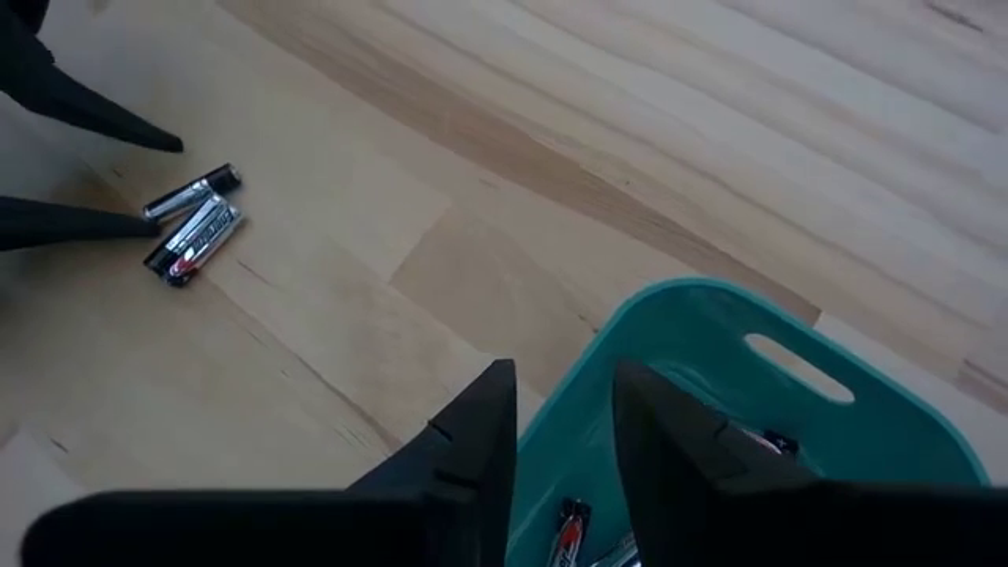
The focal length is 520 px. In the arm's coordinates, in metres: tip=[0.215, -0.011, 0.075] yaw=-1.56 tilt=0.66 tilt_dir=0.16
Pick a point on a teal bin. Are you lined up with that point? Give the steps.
Teal bin: at (876, 438)
Going straight down, the gripper lands at: (560, 389)
Gap right in the picture ~ 0.090 m
Gap up in the picture ~ -0.014 m
Picture right, in the arm's axes = (cos(yaw), sin(yaw)) = (cos(-1.56), sin(-1.56)) = (0.011, -1.000)
Picture up, in the arm's axes = (-sin(yaw), cos(yaw)) = (1.000, 0.011)
Move = gap right * picture right + gap up * picture up = 0.090 * (0.011, -1.000) + (-0.014) * (1.000, 0.011) = (-0.013, -0.090) m
New position = tip + move = (0.215, -0.011) + (-0.013, -0.090) = (0.202, -0.101) m
Length of the move = sqrt((-0.013)**2 + (-0.090)**2) = 0.091 m
Lined up (within 0.02 m)? 0.091 >= 0.02, so no
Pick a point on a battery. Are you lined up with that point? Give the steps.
Battery: at (186, 246)
Going straight down, the gripper lands at: (560, 389)
Gap right in the picture ~ -0.164 m
Gap up in the picture ~ 0.068 m
Picture right, in the arm's axes = (cos(yaw), sin(yaw)) = (cos(-1.56), sin(-1.56)) = (0.011, -1.000)
Picture up, in the arm's axes = (-sin(yaw), cos(yaw)) = (1.000, 0.011)
Move = gap right * picture right + gap up * picture up = -0.164 * (0.011, -1.000) + 0.068 * (1.000, 0.011) = (0.066, 0.165) m
New position = tip + move = (0.215, -0.011) + (0.066, 0.165) = (0.281, 0.154) m
Length of the move = sqrt(0.066**2 + 0.165**2) = 0.178 m
Lined up (within 0.02 m)? 0.178 >= 0.02, so no
